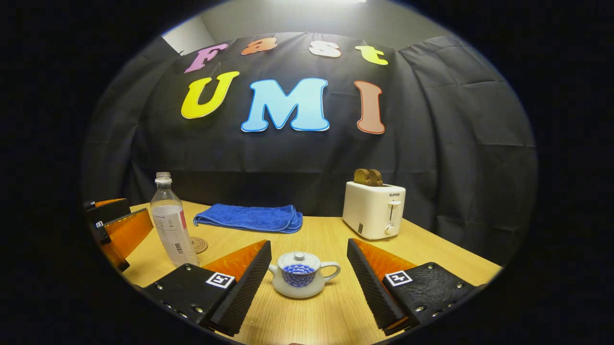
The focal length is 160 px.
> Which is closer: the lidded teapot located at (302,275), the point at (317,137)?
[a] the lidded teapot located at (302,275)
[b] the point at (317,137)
a
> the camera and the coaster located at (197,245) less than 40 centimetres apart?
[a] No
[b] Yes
b
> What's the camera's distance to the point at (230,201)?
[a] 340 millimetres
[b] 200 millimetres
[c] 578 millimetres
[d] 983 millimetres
c
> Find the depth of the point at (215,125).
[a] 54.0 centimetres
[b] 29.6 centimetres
a
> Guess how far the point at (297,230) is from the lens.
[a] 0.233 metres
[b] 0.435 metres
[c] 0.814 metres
b
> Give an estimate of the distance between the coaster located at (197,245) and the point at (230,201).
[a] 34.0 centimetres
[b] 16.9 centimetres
a
